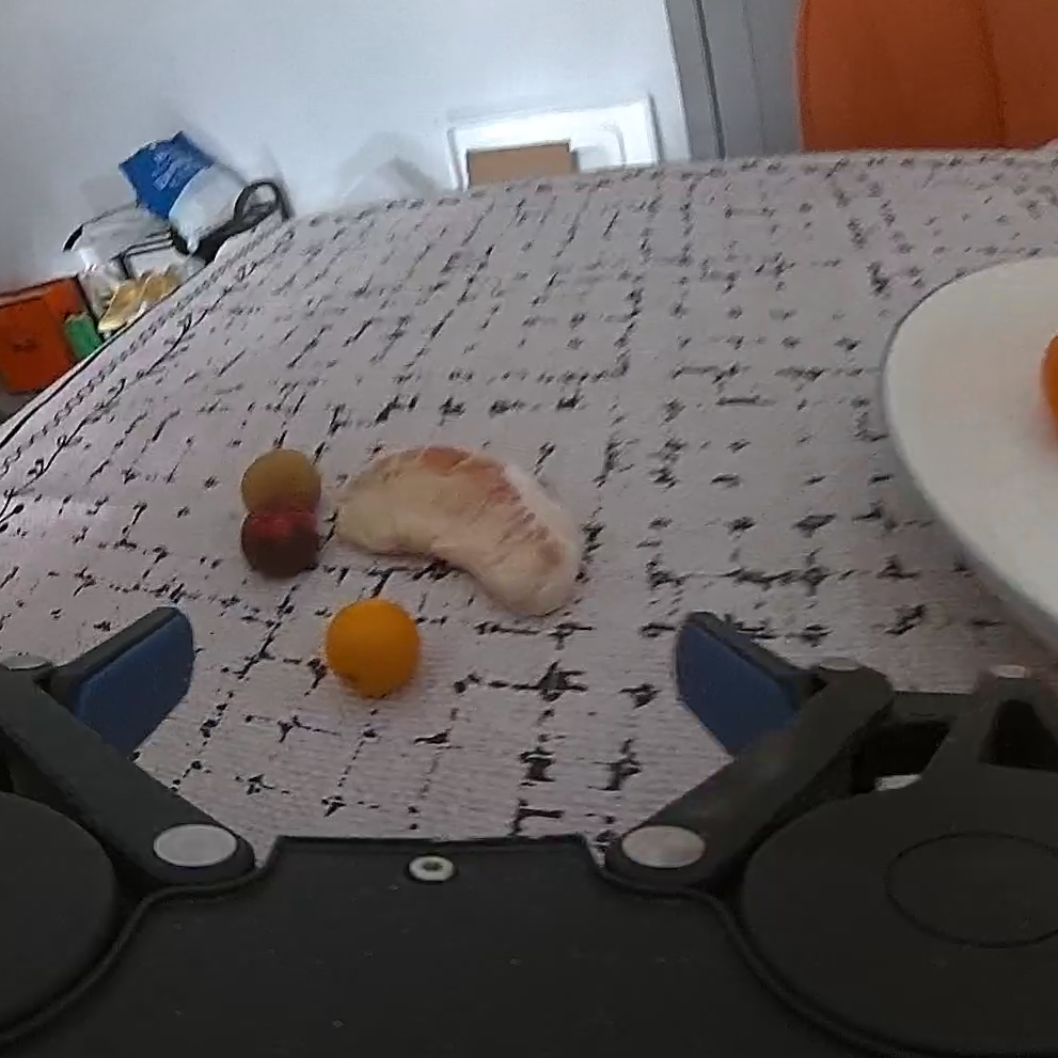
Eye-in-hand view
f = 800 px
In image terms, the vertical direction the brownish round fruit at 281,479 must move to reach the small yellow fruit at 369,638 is down.
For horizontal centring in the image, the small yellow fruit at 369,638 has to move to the right.
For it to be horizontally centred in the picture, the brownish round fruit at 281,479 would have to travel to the right.
